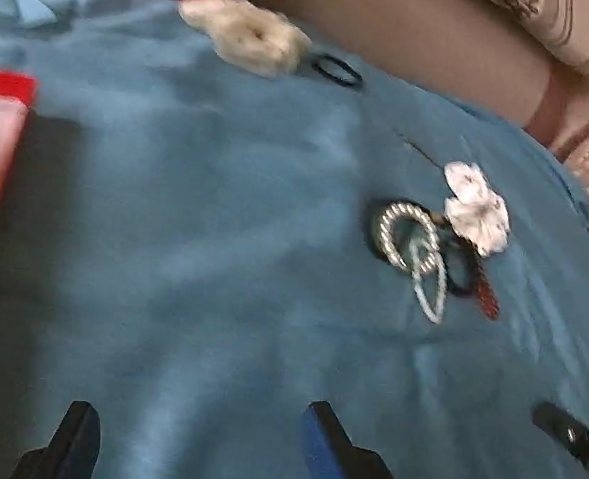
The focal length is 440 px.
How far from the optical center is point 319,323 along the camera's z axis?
25.8 cm

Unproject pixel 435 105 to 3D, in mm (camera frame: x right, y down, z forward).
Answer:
(206, -192, 579)

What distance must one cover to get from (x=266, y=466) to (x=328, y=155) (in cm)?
23.8

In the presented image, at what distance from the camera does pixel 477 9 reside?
21.79 inches

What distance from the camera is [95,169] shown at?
23.9 centimetres

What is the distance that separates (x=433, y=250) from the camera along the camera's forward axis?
362 mm

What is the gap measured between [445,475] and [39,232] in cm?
28.8

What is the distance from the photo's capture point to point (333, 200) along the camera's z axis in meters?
0.317

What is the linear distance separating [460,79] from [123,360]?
0.643 meters

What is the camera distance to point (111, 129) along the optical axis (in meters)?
0.260

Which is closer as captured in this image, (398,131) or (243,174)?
(243,174)

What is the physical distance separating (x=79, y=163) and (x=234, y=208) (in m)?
0.101

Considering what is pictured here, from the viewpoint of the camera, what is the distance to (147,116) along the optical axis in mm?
277

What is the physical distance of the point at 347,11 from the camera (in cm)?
54.5

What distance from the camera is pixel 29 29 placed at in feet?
0.936

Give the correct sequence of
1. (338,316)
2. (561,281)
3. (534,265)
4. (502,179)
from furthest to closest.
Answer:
1. (502,179)
2. (561,281)
3. (534,265)
4. (338,316)

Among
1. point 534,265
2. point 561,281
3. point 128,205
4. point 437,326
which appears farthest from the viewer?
point 561,281

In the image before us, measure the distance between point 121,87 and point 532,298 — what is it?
427 millimetres

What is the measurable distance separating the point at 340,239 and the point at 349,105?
0.176 meters

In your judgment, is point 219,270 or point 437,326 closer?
point 219,270

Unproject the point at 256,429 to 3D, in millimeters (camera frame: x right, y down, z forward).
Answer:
(-16, 94, 199)

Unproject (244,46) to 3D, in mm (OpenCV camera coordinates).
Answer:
(-38, -179, 373)

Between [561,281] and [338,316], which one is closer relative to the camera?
[338,316]
